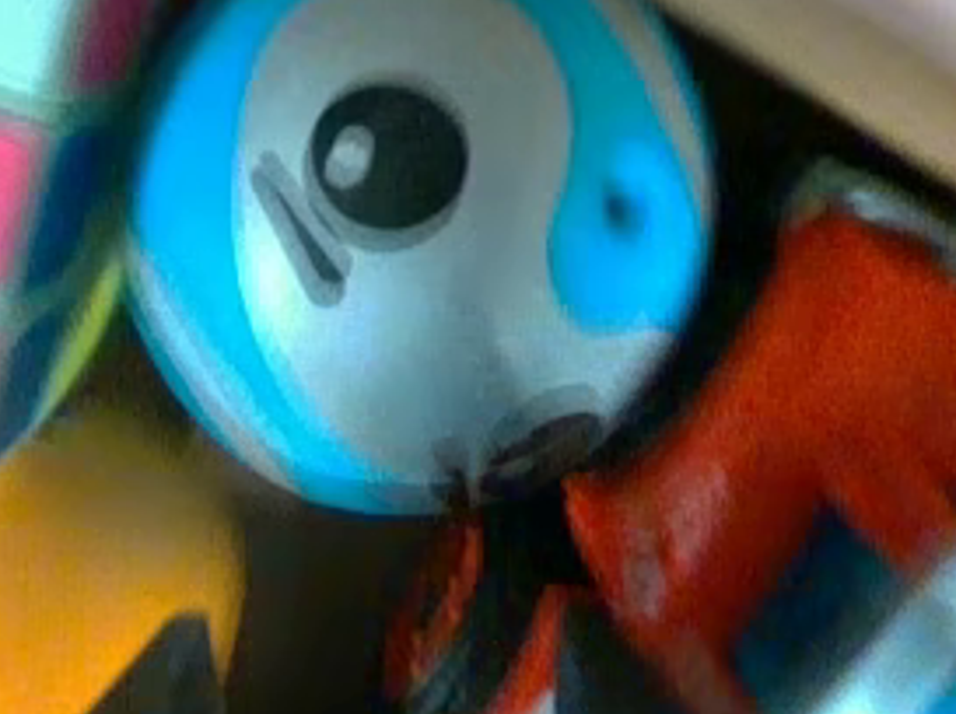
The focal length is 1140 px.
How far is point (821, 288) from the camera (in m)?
0.10
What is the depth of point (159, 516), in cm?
12.6
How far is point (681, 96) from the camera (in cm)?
9.9
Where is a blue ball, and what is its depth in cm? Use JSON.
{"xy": [421, 197], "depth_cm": 9.4}
